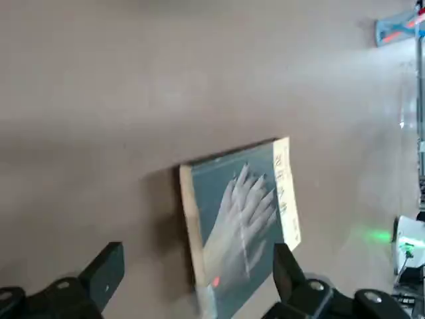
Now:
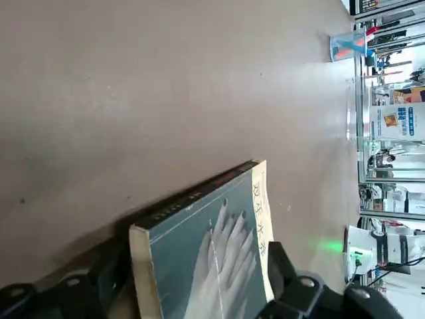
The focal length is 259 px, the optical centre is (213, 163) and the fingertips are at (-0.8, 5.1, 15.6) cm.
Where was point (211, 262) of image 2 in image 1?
[234, 202]
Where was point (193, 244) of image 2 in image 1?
[221, 185]
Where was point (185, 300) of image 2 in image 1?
[214, 219]
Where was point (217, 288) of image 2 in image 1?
[238, 221]
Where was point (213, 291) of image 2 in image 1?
[235, 222]
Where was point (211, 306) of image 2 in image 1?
[233, 232]
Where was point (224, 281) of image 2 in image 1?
[245, 219]
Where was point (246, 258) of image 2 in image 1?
[265, 210]
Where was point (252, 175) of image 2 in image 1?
[273, 148]
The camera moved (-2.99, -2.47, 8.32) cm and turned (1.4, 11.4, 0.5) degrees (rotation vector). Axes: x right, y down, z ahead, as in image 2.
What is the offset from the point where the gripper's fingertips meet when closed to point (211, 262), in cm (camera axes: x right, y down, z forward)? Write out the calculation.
Match in image 1: (234, 202)
Lens distortion: small
With the camera's turn undone = (234, 202) rotated by (-1.4, -11.4, -0.5) degrees = (183, 209)
Disparity in y = 209 - 262 = -53 px
Pixels from centre = 209 - 163 = 46 px
Depth = (focal length · move down - pixels from centre · move ahead) / disparity = (259 · (-2.47) - 46 · 8.32) / (-53) = (-639.73 - 382.72) / (-53) = -1022.45 / (-53) = 19.3 cm
Right of the camera = (x - centre x) · depth / focal length = (211 - 213) · 19.3 / 259 = -0.1 cm
Down from the camera = (y - centre y) · depth / focal length = (262 - 163) · 19.3 / 259 = 7.4 cm
Offset = (right, down, depth) - fingertips = (-0.1, 7.4, 19.3) - (-0.8, 5.1, 15.6) = (0.7, 2.3, 3.7) cm
Between the fingers? no
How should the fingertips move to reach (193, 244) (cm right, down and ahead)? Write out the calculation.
Match in image 1: (221, 185)
Lens distortion: small
With the camera's turn undone = (221, 185) rotated by (-1.4, -11.4, -0.5) degrees = (169, 192)
Disparity in y = 192 - 244 = -52 px
Pixels from centre = 192 - 163 = 29 px
Depth = (focal length · move down - pixels from centre · move ahead) / disparity = (259 · (-2.47) - 29 · 8.32) / (-52) = (-639.73 - 241.28) / (-52) = -881.01 / (-52) = 16.9 cm
Right of the camera = (x - centre x) · depth / focal length = (193 - 213) · 16.9 / 259 = -1.3 cm
Down from the camera = (y - centre y) · depth / focal length = (244 - 163) · 16.9 / 259 = 5.3 cm
Offset = (right, down, depth) - fingertips = (-1.3, 5.3, 16.9) - (-0.8, 5.1, 15.6) = (-0.5, 0.2, 1.3) cm
Between the fingers? maybe
